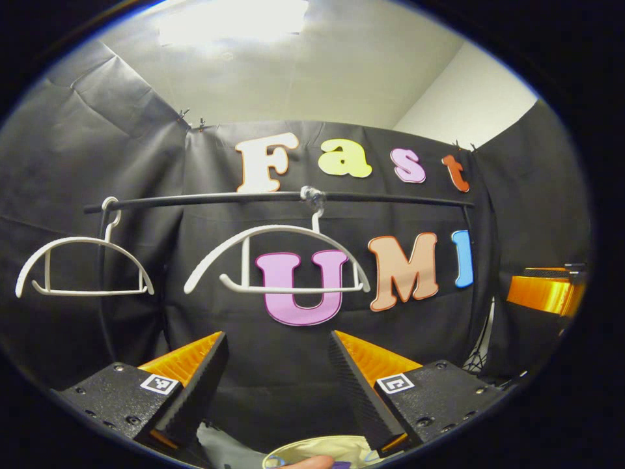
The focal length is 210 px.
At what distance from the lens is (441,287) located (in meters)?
0.673

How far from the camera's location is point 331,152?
2.641 ft

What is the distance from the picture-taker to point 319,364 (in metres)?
0.557

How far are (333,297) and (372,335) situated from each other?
0.692 feet

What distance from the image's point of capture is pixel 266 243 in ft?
2.141

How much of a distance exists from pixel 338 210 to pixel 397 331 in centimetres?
52.5

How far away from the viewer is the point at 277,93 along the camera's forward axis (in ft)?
5.068

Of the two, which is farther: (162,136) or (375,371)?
(162,136)

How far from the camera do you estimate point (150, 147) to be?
49.6cm

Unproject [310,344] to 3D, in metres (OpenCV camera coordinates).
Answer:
(0.008, 0.388, 0.569)

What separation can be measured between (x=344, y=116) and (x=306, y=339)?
7.473 ft

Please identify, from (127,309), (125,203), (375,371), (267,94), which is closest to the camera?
(375,371)

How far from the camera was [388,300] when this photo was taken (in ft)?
2.051

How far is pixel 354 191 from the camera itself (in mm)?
749

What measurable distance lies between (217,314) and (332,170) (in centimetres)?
70.2

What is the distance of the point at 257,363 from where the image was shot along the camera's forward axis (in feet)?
1.705

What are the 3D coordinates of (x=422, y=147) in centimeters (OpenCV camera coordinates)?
(61.6, -52.2, 91.8)

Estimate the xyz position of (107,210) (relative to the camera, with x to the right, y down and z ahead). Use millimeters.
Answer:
(-326, -48, 211)

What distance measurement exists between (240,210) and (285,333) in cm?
48.7

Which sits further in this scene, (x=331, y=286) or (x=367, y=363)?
(x=331, y=286)

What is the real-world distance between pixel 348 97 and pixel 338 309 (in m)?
2.094

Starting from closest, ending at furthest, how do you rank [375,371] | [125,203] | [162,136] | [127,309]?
[375,371] → [125,203] → [127,309] → [162,136]

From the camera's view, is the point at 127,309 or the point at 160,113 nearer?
the point at 127,309
